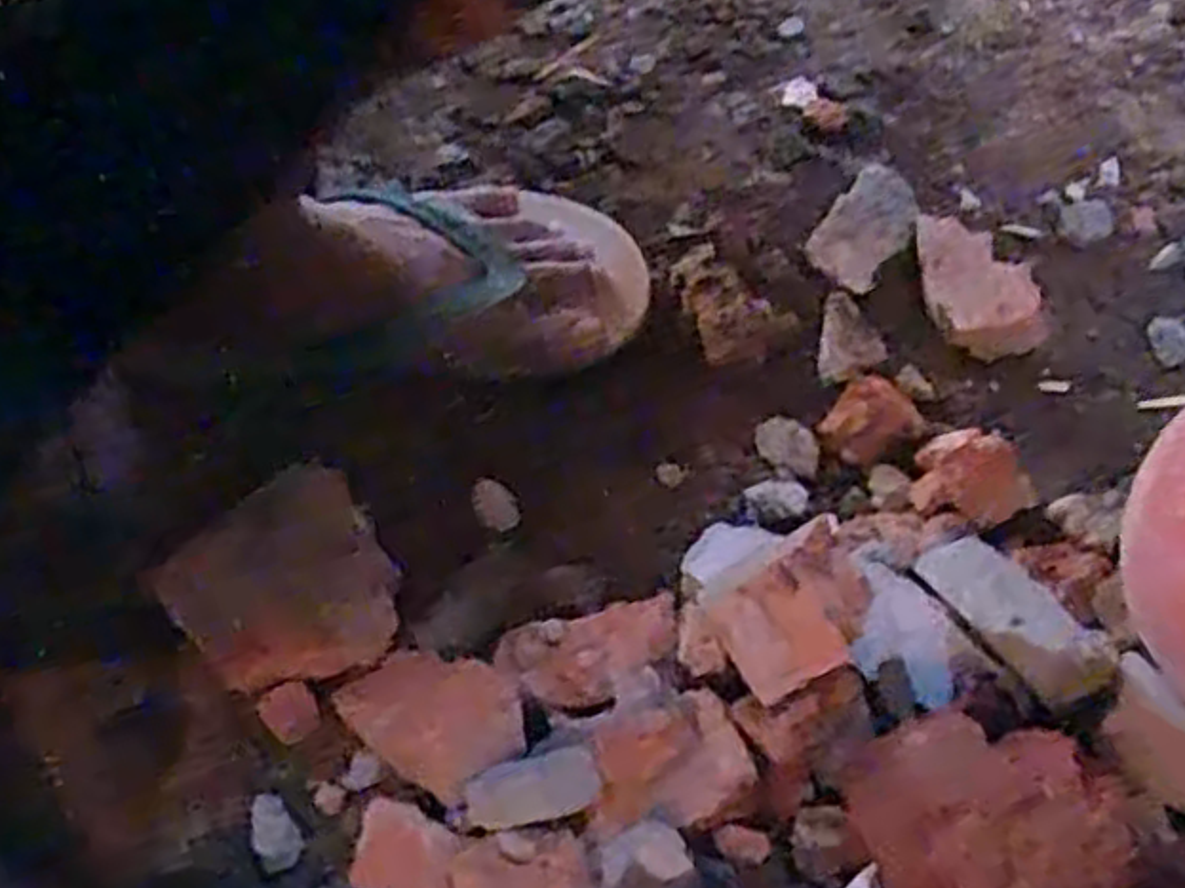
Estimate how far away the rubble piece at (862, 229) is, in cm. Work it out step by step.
Endpoints: (906, 180), (826, 278)
True size ≈ 7.1 cm
Size in the image = √((906 − 826)² + (278 − 180)²) = 127 px
Focal length ≈ 1200 px
Distance = focal length × true size ÷ size in the image = 1200 × 7.1 ÷ 127 = 67.1 cm
